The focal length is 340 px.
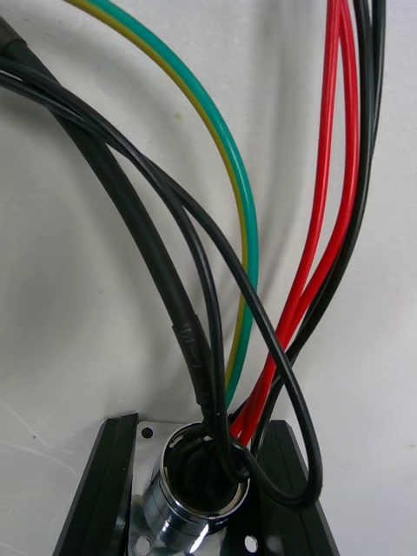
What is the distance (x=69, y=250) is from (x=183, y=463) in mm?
60

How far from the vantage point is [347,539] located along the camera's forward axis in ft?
0.41

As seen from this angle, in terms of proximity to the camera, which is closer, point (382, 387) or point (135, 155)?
point (135, 155)

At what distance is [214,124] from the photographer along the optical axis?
0.07 meters

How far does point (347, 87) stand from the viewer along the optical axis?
2.76 inches

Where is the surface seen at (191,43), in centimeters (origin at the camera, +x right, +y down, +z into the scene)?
(-0.3, -4.9, 7.0)

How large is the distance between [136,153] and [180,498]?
0.264 ft

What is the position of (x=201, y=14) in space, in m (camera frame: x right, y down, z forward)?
(-0.001, -0.054, 0.069)

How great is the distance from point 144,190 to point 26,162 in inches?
1.00

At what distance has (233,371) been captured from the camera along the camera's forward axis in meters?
0.09

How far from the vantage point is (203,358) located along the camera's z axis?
7.7 centimetres

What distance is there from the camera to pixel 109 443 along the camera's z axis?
88 mm

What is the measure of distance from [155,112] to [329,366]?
8.3 cm

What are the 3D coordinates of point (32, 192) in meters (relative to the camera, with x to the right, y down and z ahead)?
(-0.038, -0.019, 0.074)

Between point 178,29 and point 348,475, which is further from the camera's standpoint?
point 348,475

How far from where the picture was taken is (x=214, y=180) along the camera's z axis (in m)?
0.08

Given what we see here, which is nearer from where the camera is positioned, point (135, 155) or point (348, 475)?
point (135, 155)

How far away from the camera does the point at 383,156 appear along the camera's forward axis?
0.09m

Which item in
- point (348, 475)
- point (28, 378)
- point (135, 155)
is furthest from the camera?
point (348, 475)

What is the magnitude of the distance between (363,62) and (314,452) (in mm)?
78

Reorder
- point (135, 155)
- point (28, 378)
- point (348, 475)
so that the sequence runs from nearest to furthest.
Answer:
point (135, 155) < point (28, 378) < point (348, 475)

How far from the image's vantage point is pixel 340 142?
8.3cm

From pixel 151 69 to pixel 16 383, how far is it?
0.268 feet
